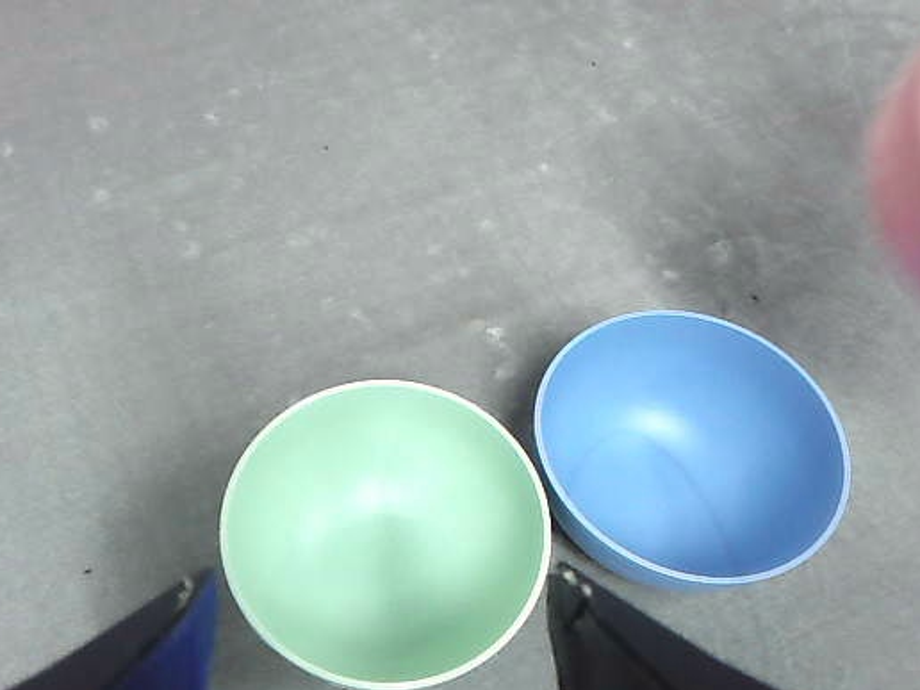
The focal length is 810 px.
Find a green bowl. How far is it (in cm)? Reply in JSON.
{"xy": [384, 512], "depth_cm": 44.1}
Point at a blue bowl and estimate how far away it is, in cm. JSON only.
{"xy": [694, 453], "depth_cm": 46.2}
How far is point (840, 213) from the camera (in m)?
0.57
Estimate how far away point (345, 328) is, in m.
0.52
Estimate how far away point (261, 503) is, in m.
0.40
